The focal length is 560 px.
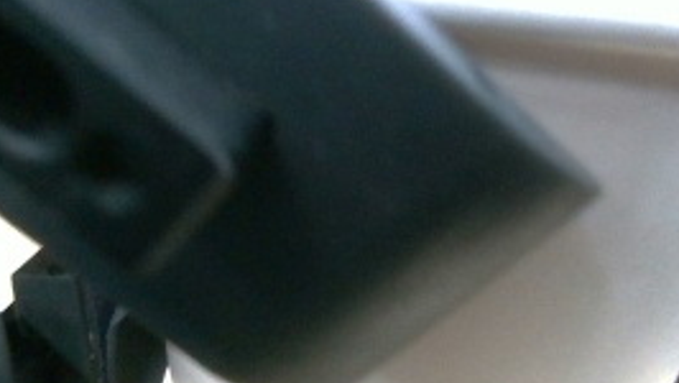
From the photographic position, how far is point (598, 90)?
0.154ft

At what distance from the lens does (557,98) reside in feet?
0.155

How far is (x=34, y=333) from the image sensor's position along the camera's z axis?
0.258ft

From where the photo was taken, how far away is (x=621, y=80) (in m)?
0.046

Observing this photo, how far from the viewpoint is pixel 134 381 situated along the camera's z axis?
87 mm

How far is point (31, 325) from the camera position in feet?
0.258

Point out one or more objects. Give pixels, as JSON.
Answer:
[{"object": "cup wall", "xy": [585, 266]}]
